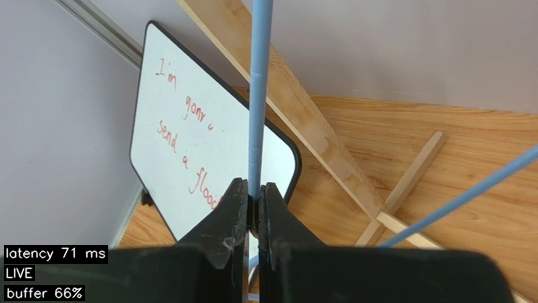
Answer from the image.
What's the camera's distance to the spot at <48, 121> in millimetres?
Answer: 623
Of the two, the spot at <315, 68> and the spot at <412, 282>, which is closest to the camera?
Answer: spot at <412, 282>
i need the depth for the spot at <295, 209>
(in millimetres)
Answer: 553
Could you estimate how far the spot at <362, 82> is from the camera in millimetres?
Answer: 539
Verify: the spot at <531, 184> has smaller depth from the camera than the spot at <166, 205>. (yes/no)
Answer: yes
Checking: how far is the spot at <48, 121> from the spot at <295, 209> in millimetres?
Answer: 462
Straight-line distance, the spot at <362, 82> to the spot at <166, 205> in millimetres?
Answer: 379
